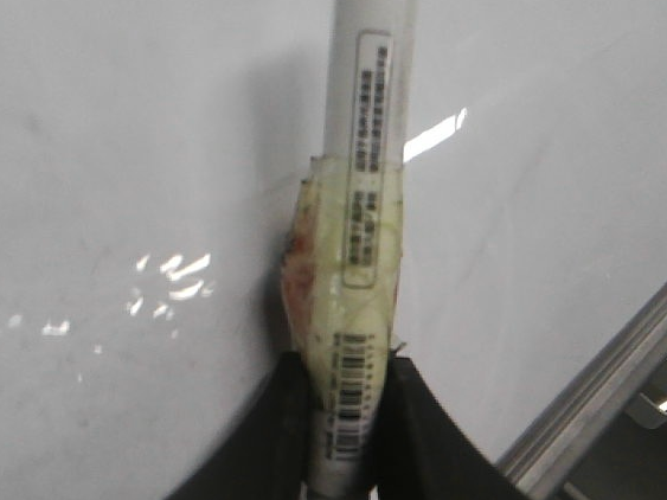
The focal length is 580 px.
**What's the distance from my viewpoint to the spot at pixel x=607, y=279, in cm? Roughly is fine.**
21 centimeters

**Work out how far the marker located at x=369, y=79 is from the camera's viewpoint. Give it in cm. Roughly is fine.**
9 centimeters

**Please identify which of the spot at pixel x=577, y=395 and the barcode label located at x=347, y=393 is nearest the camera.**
the barcode label located at x=347, y=393

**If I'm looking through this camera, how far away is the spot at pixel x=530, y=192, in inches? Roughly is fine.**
7 inches

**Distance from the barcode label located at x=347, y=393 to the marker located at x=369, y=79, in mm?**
52 millimeters

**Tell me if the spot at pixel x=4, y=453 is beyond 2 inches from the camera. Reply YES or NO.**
YES

